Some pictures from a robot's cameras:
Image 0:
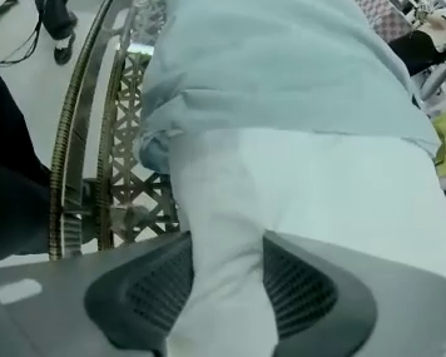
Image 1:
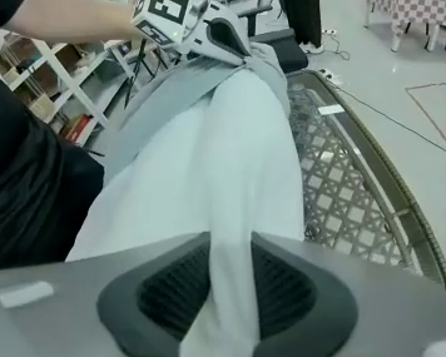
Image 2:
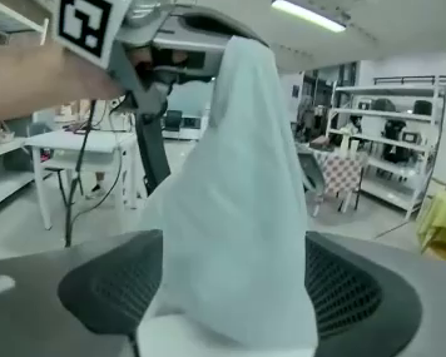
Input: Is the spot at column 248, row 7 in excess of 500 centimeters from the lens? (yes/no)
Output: No
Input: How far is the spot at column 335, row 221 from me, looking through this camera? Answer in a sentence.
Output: The range from the camera to the spot at column 335, row 221 is 209.6 centimeters.
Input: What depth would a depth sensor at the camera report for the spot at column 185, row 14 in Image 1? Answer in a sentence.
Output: The estimated depth of the spot at column 185, row 14 in Image 1 from the camera is 18.8 centimeters.
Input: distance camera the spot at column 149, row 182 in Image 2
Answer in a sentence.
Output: In camera coordinates, the spot at column 149, row 182 in Image 2 has a depth of 75.2 centimeters.
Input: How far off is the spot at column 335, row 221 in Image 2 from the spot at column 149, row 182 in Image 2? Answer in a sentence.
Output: Taking depth into account, the spot at column 149, row 182 in Image 2 and the spot at column 335, row 221 in Image 2 are 218.0 centimeters apart.
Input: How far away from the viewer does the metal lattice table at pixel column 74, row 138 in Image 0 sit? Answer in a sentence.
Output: In camera coordinates, the metal lattice table at pixel column 74, row 138 in Image 0 has a depth of 19.4 centimeters.
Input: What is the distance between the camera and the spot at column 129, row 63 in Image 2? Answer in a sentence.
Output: The depth of the spot at column 129, row 63 in Image 2 is 12.4 centimeters.
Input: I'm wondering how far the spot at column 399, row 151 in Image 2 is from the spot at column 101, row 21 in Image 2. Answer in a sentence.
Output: distance from the spot at column 101, row 21 in Image 2 to the spot at column 399, row 151 in Image 2 is roughly 445.7 centimeters
